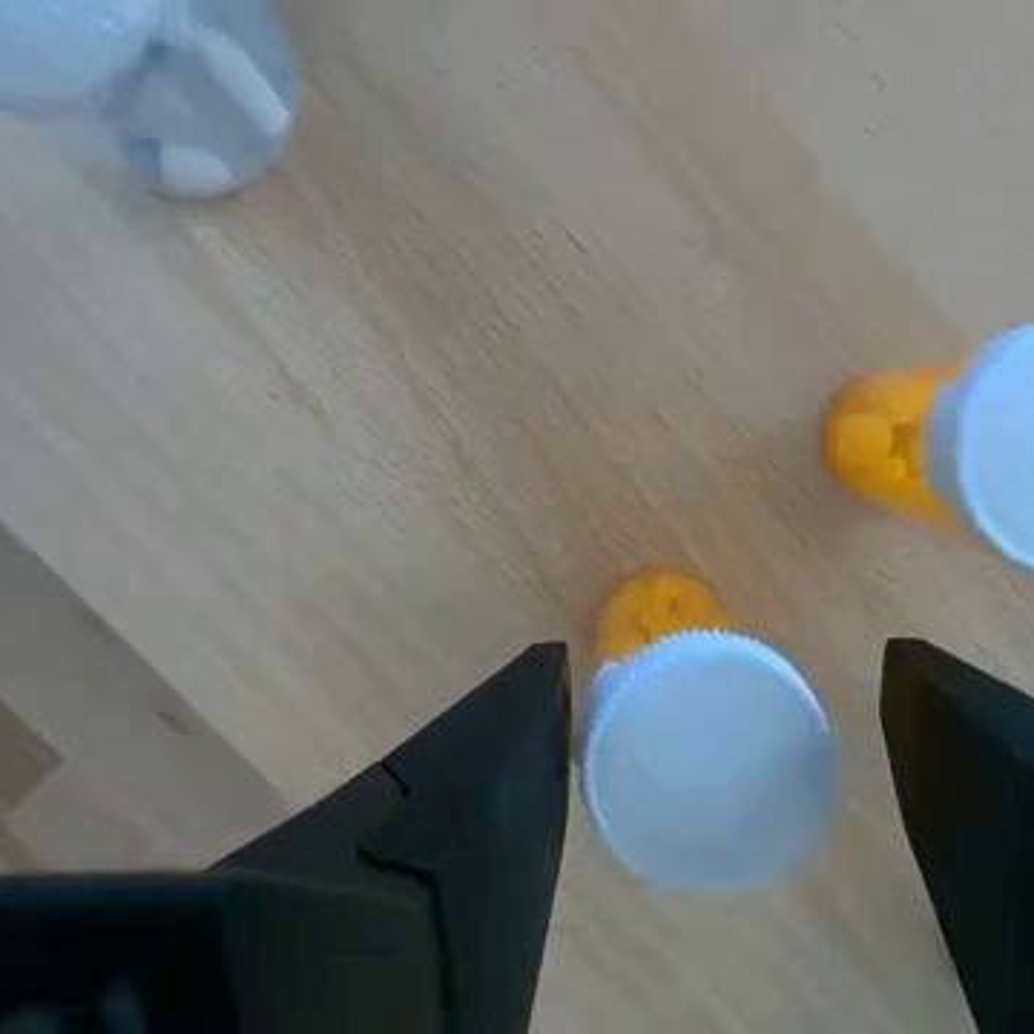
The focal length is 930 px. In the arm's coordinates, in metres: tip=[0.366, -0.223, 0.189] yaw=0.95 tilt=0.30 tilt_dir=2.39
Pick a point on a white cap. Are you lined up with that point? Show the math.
White cap: at (708, 753)
Where the gripper would land: (738, 678)
Offset right in the image: about -0.006 m
Offset up in the image: about -0.004 m
Image right, in the arm's axes = (cos(yaw), sin(yaw)) = (cos(0.95), sin(0.95)) = (0.582, 0.813)
Image up, in the arm's axes = (-sin(yaw), cos(yaw)) = (-0.813, 0.582)
Move = offset right * image right + offset up * image up = -0.006 * (0.582, 0.813) + (-0.004) * (-0.813, 0.582) = (0.000, -0.007) m
Goal = tip + move = (0.366, -0.223) + (0.000, -0.007) = (0.366, -0.230) m
Distance to move = sqrt(0.000^2 + (-0.007)^2) = 0.007 m
Lined up (within 0.02 m)? 0.007 < 0.02, so yes
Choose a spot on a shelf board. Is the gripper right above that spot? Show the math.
Shelf board: at (435, 374)
Where the gripper would land: (738, 678)
Offset right in the image: about -0.043 m
Offset up in the image: about 0.038 m
Image right, in the arm's axes = (cos(yaw), sin(yaw)) = (cos(0.95), sin(0.95)) = (0.582, 0.813)
Image up, in the arm's axes = (-sin(yaw), cos(yaw)) = (-0.813, 0.582)
Move = offset right * image right + offset up * image up = -0.043 * (0.582, 0.813) + 0.038 * (-0.813, 0.582) = (-0.056, -0.013) m
Goal = tip + move = (0.366, -0.223) + (-0.056, -0.013) = (0.310, -0.236) m
Distance to move = sqrt((-0.056)^2 + (-0.013)^2) = 0.057 m
Lined up (within 0.02 m)? 0.057 >= 0.02, so no
